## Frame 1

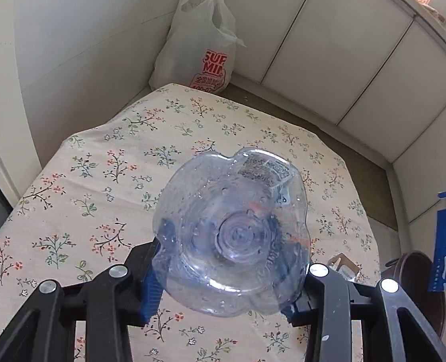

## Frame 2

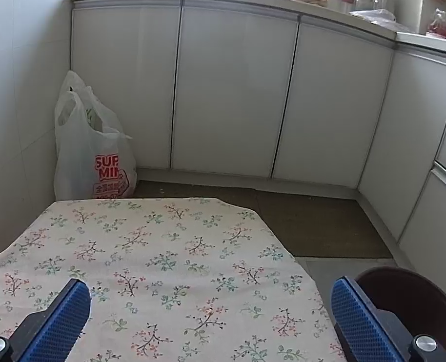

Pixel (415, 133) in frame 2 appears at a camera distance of 85.4 cm.
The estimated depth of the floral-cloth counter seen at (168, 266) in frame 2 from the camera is 48.5 cm.
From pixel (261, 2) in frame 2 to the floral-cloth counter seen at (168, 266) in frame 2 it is 86.7 cm.
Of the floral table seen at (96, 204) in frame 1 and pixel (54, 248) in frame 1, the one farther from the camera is the floral table seen at (96, 204) in frame 1.
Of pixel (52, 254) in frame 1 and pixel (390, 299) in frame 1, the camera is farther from pixel (52, 254) in frame 1.
